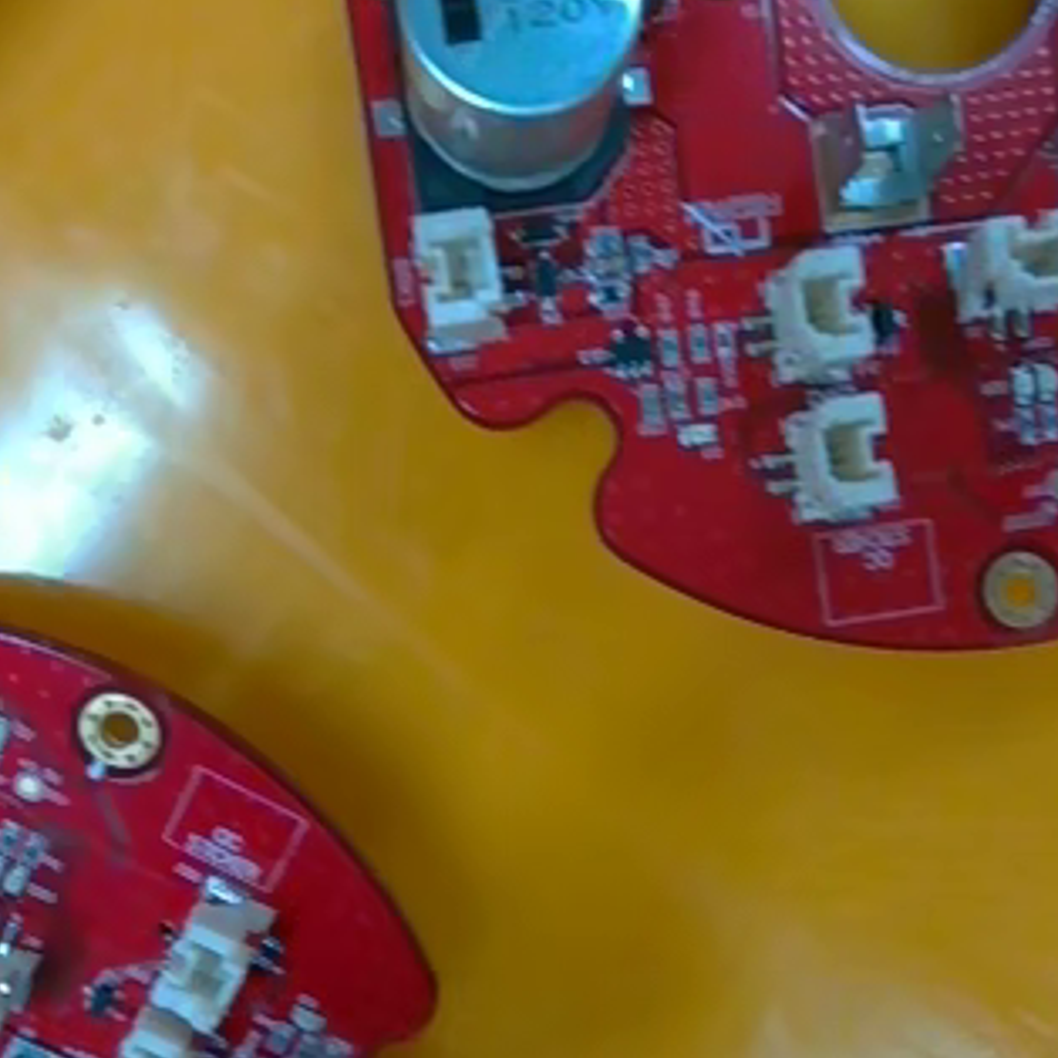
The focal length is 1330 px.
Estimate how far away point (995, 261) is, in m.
0.096
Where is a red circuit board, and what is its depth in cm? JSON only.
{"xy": [1, 810], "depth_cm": 10.5}
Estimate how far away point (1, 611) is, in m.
0.115
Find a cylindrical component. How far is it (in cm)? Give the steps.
Position in the image: (517, 32)
Edge pixels: (399, 30), (638, 30)
Size in the image = 638 - 399 = 239 px
Actual size ≈ 1.5 cm
Distance = focal length × actual size / size in the image = 1330 × 1.5 / 239 = 8.3 cm
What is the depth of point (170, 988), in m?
0.102
